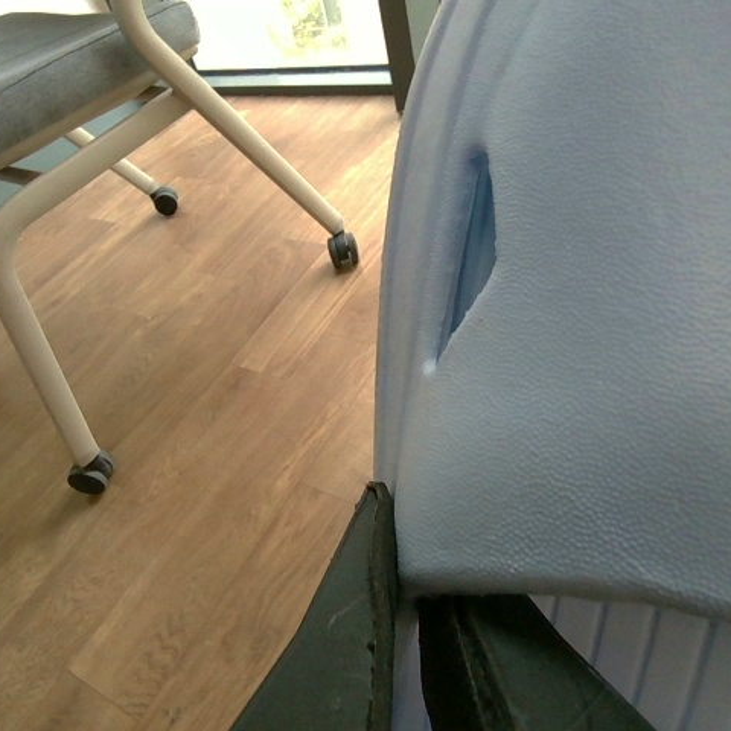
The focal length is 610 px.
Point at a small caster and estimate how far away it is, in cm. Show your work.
Position in the image: (92, 478)
Opposite edges: (82, 491), (101, 451)
Size in pixels = √((101 - 82)² + (491 - 451)²) = 44 px
Actual size ≈ 5.6 cm
Distance = focal length · actual size / size in pixels = 610 · 5.6 / 44 = 77.6 cm
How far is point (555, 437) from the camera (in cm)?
6.3
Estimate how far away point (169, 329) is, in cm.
102.1
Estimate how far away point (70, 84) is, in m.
0.627
